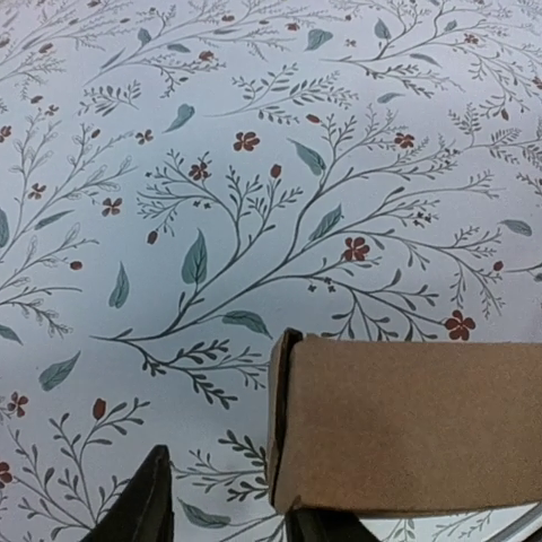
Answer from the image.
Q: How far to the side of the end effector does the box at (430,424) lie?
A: right: 4.5 centimetres
